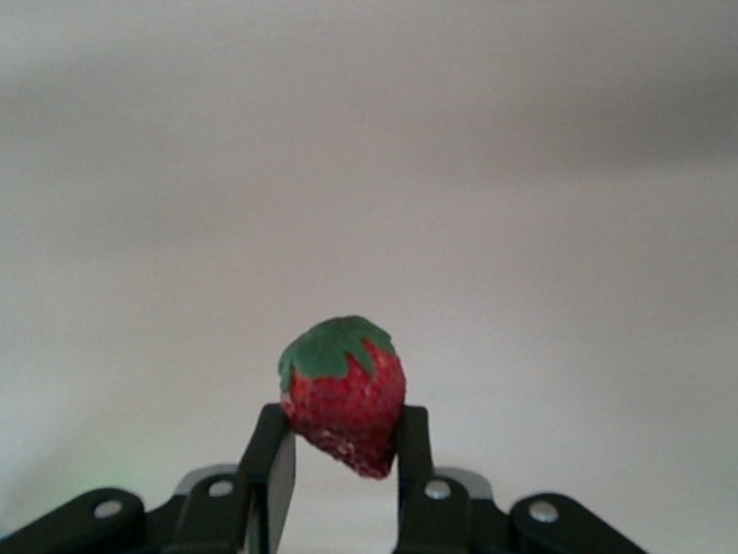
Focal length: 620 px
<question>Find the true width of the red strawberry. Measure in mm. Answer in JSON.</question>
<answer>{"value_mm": 29}</answer>
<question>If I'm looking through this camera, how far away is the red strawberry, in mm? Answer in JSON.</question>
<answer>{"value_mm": 140}</answer>
